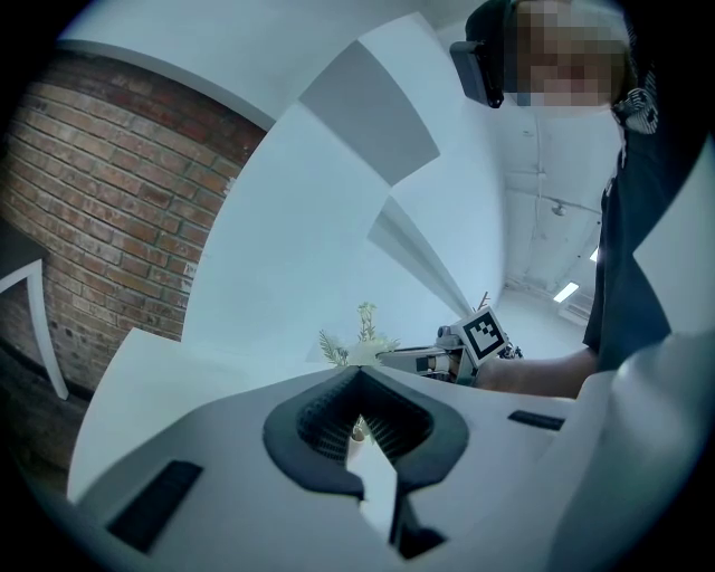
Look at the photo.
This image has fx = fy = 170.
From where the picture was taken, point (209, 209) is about 0.405 m away.
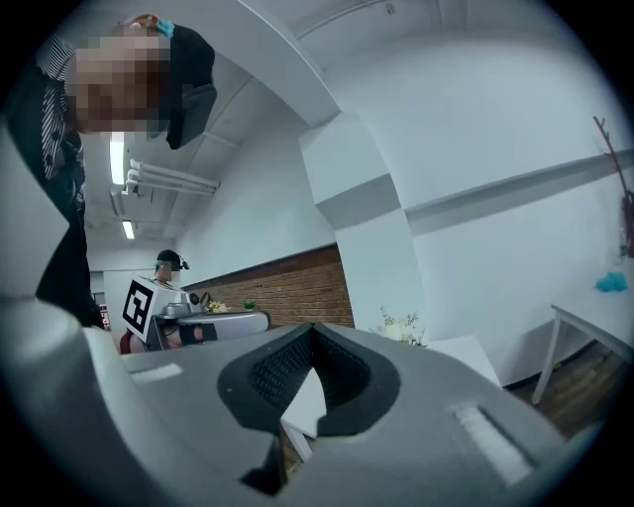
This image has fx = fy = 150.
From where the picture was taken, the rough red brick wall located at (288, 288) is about 1.353 m away.
